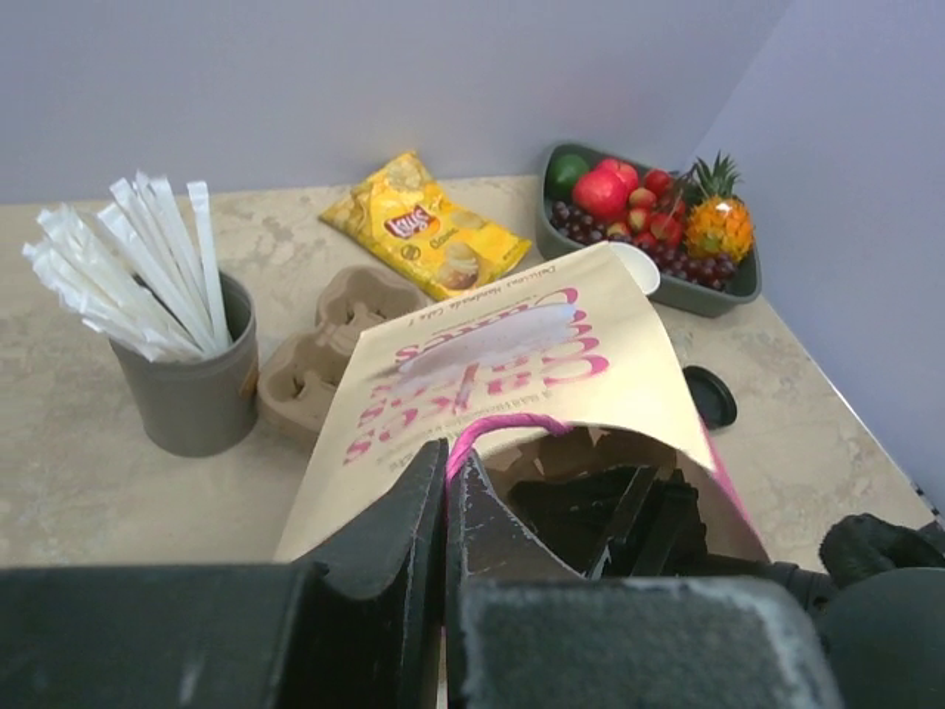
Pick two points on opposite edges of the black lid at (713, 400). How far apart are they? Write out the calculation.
Physical size ≈ 8.3 cm
Opposite edges: (701, 367), (724, 426)
Size in pixels = √((724 - 701)² + (426 - 367)²) = 63 px
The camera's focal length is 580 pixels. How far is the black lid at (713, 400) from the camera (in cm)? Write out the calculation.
Distance from the camera = focal length × physical size / size in pixels = 580 × 8.3 / 63 = 76.4 cm
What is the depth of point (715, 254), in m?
0.848
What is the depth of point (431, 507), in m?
0.098
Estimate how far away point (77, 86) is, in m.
0.578
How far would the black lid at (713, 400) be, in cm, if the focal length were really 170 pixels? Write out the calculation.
Distance from the camera = focal length × physical size / size in pixels = 170 × 8.3 / 63 = 22.4 cm
